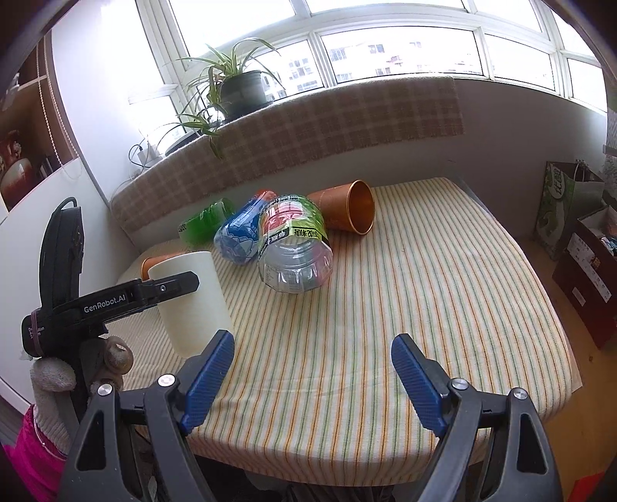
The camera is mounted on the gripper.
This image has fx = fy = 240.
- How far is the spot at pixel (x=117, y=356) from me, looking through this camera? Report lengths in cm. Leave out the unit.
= 14.4
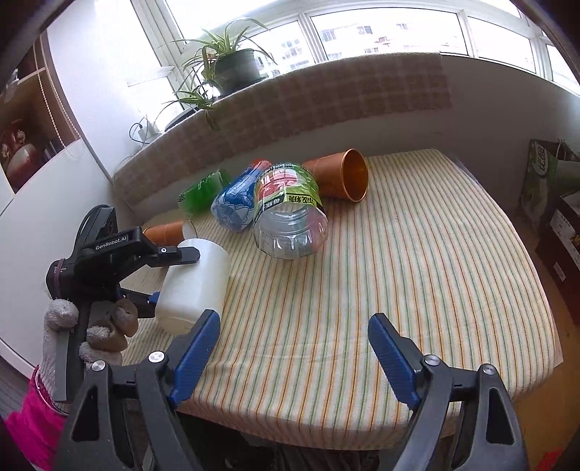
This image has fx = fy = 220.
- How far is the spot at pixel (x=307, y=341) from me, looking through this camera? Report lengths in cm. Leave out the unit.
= 19.0
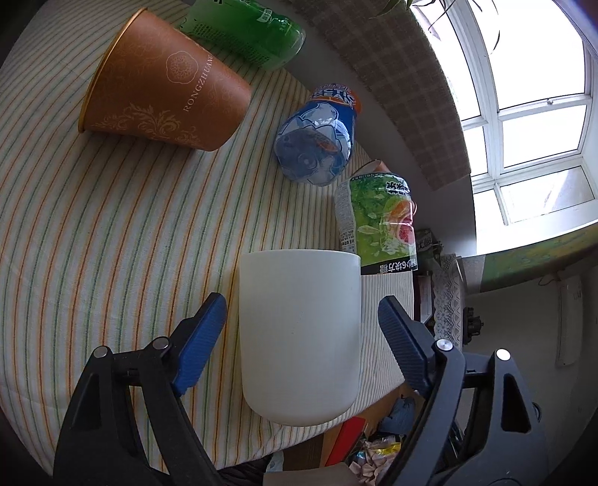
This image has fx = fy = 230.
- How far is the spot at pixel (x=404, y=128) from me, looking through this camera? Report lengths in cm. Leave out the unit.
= 37.3
